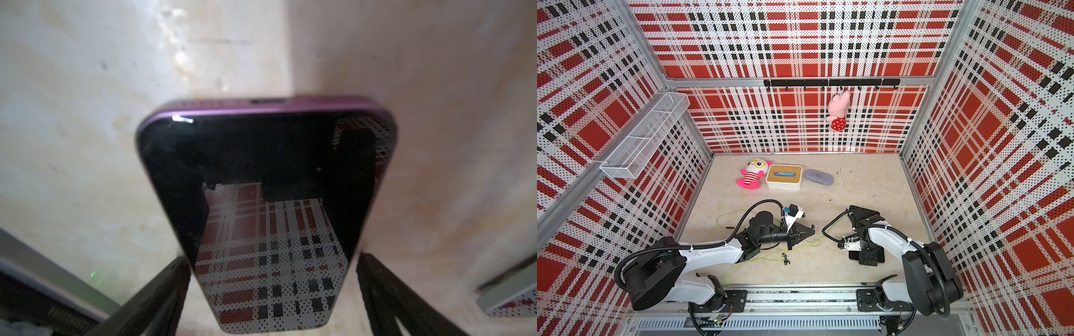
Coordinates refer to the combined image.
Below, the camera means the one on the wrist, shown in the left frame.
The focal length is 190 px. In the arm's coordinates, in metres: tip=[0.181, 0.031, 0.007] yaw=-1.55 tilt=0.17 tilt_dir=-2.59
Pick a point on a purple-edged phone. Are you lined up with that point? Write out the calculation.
Purple-edged phone: pixel (267, 162)
Where the gripper would land: (271, 258)
Gap right in the image ~ -0.002 m
Gap up in the image ~ 0.062 m
Image right, in the arm's axes = (cos(yaw), sin(yaw)) = (cos(-1.55), sin(-1.55)) = (0.021, -1.000)
Image up, in the arm's axes = (-sin(yaw), cos(yaw)) = (1.000, 0.021)
Move = gap right * image right + gap up * image up = -0.002 * (0.021, -1.000) + 0.062 * (1.000, 0.021) = (0.062, 0.003) m
Goal = tip + move = (0.181, 0.031) + (0.062, 0.003) = (0.243, 0.034) m
Distance to move = sqrt(0.062**2 + 0.003**2) = 0.062 m
Lined up (within 0.02 m)? 0.062 >= 0.02, so no
